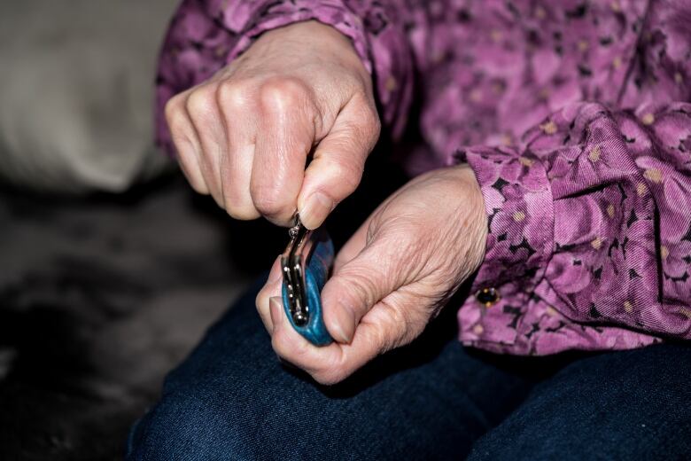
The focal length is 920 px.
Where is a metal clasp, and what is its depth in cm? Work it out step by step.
Pixel: (297, 270)
Edges: (296, 214), (298, 325)
Size in pixels = sqrt((298 - 296)**2 + (325 - 214)**2) = 111 px
Actual size ~ 6.2 cm
Distance = focal length * actual size / size in pixels = 920 * 6.2 / 111 = 51.4 cm
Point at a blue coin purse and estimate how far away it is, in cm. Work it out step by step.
Pixel: (306, 281)
Edges: (298, 217), (309, 341)
Size in pixels = sqrt((309 - 298)**2 + (341 - 217)**2) = 124 px
Actual size ~ 7.0 cm
Distance = focal length * actual size / size in pixels = 920 * 7.0 / 124 = 51.9 cm
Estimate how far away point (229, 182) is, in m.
0.558
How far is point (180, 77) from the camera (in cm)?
69.7
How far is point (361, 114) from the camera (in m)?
0.567
